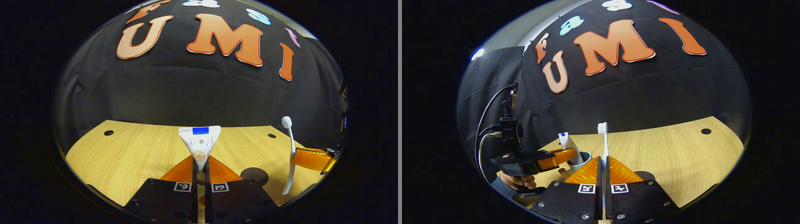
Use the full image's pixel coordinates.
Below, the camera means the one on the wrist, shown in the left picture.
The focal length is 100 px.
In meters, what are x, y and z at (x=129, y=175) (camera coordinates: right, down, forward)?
(-0.193, 0.195, 0.173)

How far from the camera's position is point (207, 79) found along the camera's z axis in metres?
0.42

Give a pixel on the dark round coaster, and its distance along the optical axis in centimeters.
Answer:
(255, 175), 21.8 centimeters

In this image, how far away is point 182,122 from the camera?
1.652ft

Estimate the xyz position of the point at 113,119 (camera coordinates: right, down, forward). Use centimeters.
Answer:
(-52.2, 3.8, 44.3)

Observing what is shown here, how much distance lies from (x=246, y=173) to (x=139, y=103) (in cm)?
55.9

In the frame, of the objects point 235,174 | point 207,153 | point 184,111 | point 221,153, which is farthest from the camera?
point 184,111

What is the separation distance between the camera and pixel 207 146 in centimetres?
11.0

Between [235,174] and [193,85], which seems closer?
[235,174]

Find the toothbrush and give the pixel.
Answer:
[292, 147]

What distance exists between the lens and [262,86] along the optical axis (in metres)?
0.46

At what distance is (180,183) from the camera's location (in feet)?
0.21

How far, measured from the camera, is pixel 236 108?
1.646ft

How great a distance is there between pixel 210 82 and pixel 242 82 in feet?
0.56

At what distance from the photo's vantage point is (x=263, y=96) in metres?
0.49

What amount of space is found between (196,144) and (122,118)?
55.3cm

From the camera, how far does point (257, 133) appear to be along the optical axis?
1.635 ft

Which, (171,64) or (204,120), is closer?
(171,64)

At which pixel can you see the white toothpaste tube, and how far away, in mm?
(200, 144), 110 mm
